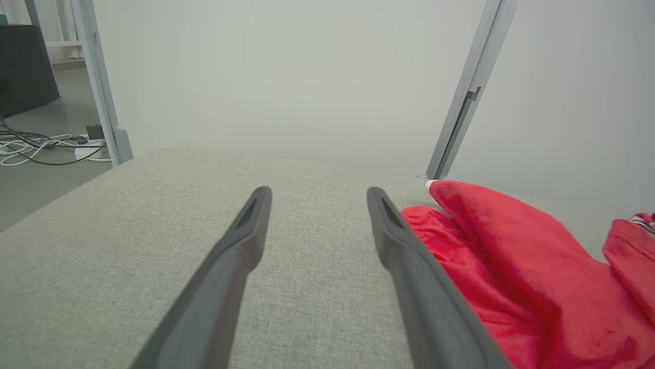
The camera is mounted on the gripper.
### Find the garment. Give the pixel, then the depth in centimetres. If something is missing from the image, reply "unknown".
(512, 266), 20.2 cm

### In the actual world, point (421, 127) is how far from point (284, 232)? Measure in centimetres.
55.0 cm.

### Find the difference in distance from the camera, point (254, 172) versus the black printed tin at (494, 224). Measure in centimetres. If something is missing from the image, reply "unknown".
unknown

